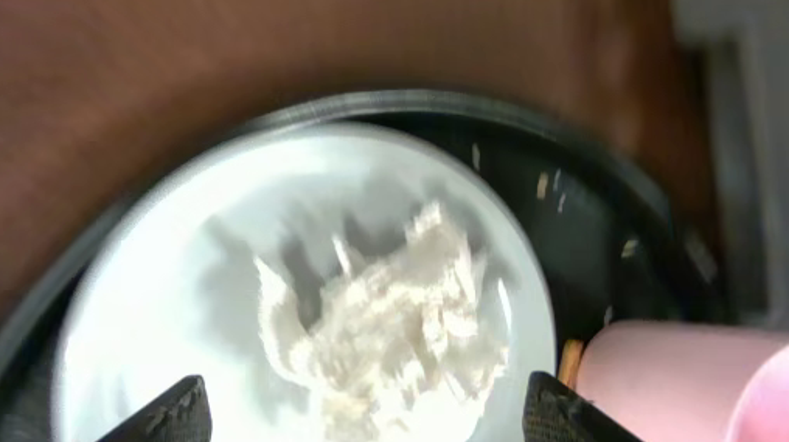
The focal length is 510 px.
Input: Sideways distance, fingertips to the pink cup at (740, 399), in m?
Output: right by 0.121 m
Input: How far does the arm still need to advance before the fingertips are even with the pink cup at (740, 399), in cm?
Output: 5.0 cm
